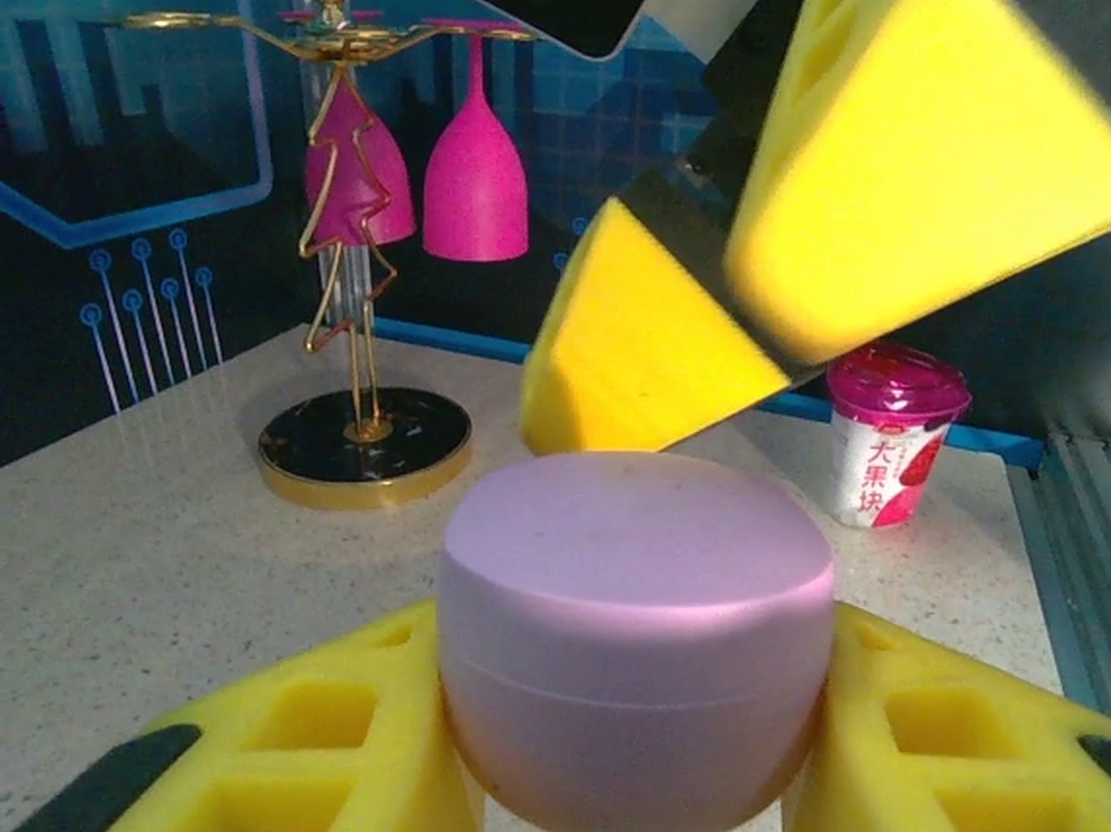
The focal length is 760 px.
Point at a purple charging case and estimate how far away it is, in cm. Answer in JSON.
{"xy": [637, 599], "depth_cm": 5.9}
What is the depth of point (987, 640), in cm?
43.1
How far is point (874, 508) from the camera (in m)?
0.516
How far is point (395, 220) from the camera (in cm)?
59.6
